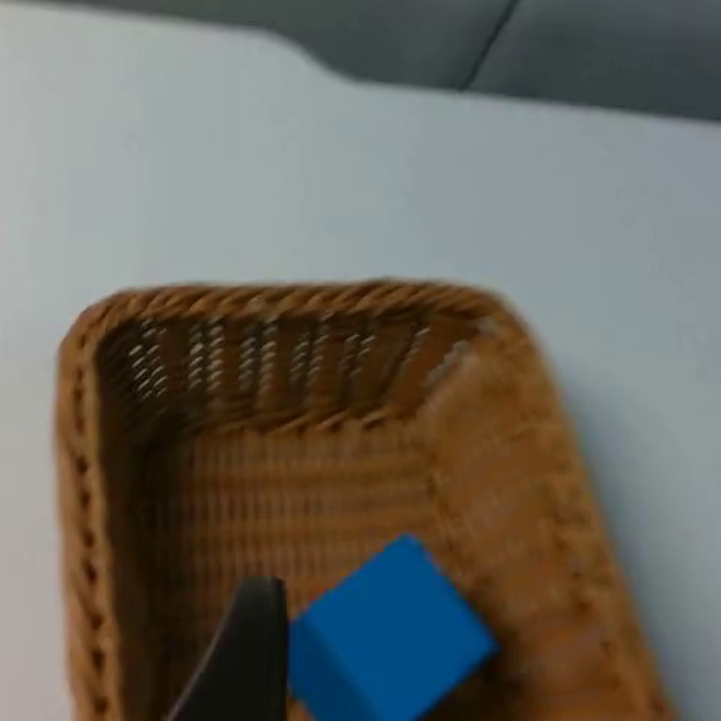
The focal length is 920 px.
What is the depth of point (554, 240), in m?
0.520
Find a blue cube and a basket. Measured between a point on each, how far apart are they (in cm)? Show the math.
Blue cube: pixel (397, 632), depth ≈ 31.8 cm
Basket: pixel (284, 299), depth ≈ 37.4 cm
Difference across the image ≈ 12.4 cm
Depth difference = 37.4 - 31.8 = 5.6 cm
Distance = sqrt(difference across the image^2 + depth difference^2) = sqrt(12.4^2 + 5.6^2) = 13.6 cm
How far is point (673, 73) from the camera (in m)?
0.642
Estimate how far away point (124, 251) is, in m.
0.452
